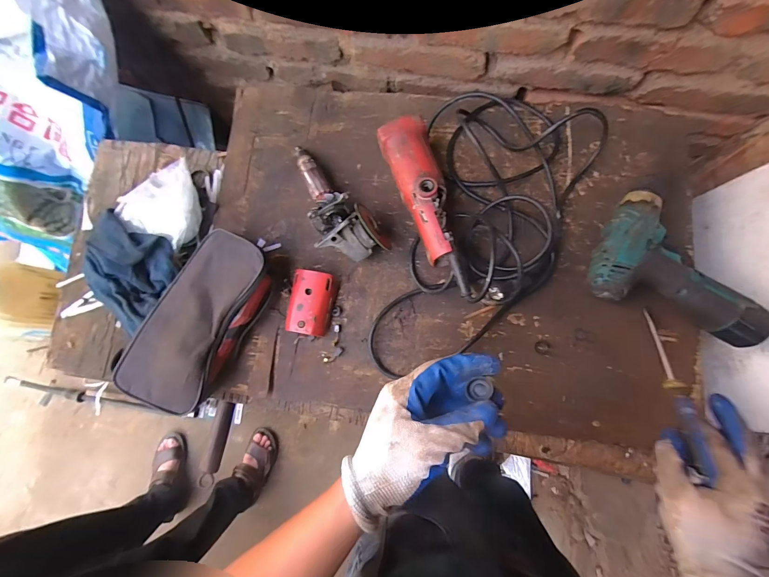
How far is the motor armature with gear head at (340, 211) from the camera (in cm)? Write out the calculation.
Endpoints: (295, 153), (390, 246)
Actual size: about 18.5 cm
Size in pixels = sqrt((390 - 295)^2 + (246 - 153)^2) = 133 px
Focal length: about 350 px
Depth = focal length * actual size / size in pixels = 350 * 18.5 / 133 = 48.7 cm
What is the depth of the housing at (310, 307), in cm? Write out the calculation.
Endpoints: (317, 271), (304, 335)
Actual size: about 9.0 cm
Size in pixels = sqrt((317 - 304)^2 + (335 - 271)^2) = 65 px
Depth = focal length * actual size / size in pixels = 350 * 9.0 / 65 = 48.5 cm
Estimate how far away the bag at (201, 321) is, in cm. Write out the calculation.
Endpoints: (250, 241), (146, 404)
Actual size: about 25.7 cm
Size in pixels = sqrt((250 - 146)^2 + (404 - 241)^2) = 193 px
Depth = focal length * actual size / size in pixels = 350 * 25.7 / 193 = 46.6 cm
